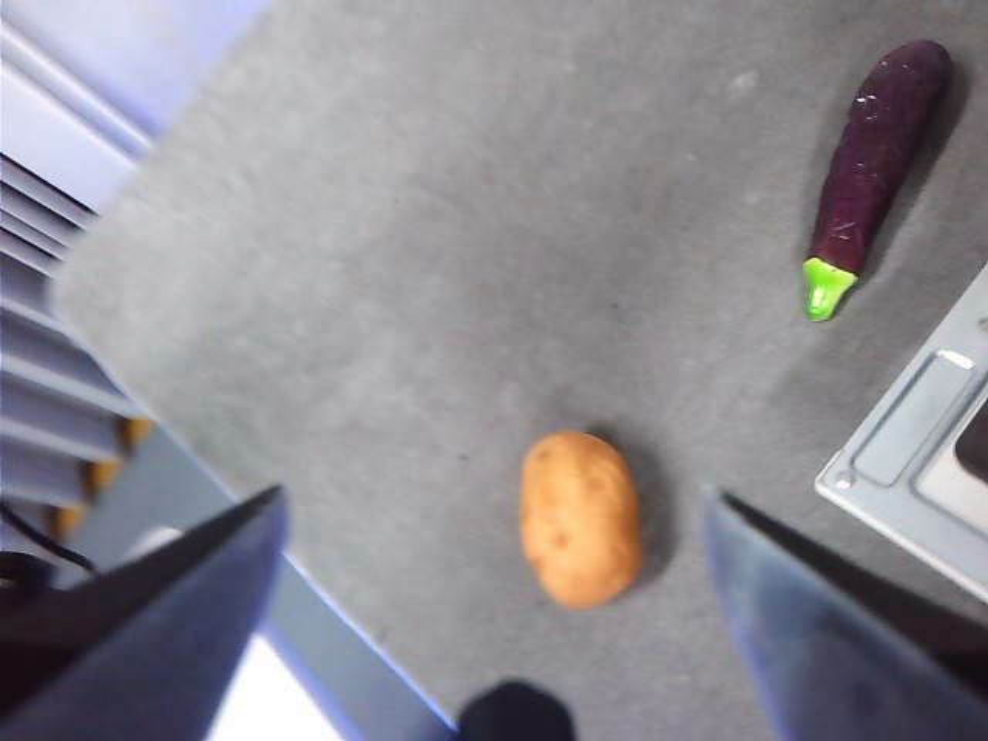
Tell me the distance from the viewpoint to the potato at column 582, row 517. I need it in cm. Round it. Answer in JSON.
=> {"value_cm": 34}
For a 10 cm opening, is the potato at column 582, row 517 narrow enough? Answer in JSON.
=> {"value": true}
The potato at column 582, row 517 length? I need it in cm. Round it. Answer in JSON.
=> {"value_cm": 9}
